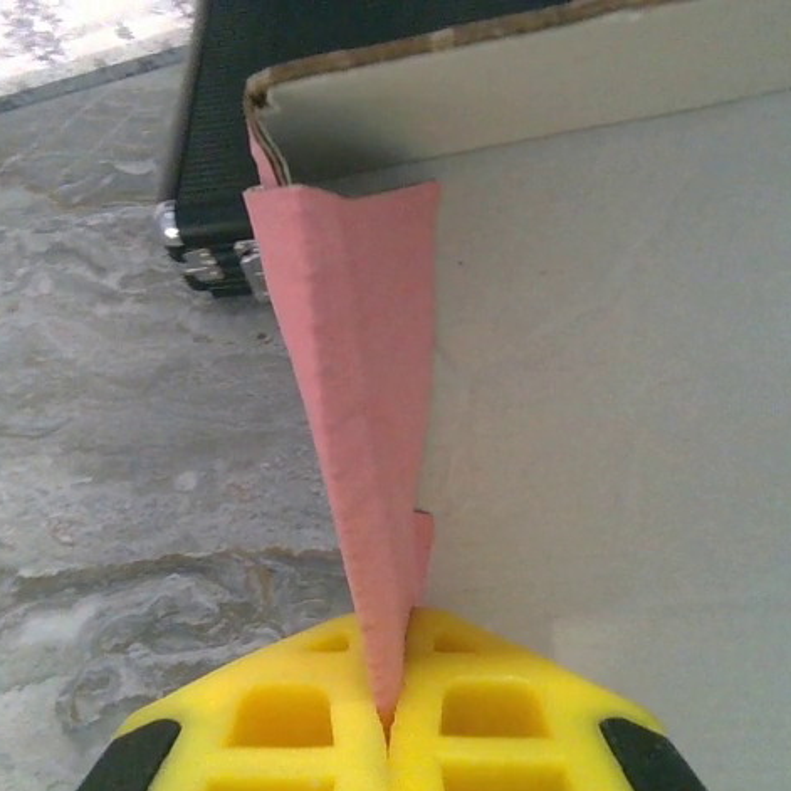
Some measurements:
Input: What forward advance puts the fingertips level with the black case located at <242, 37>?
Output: 13.8 in
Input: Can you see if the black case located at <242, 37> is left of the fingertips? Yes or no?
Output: Yes
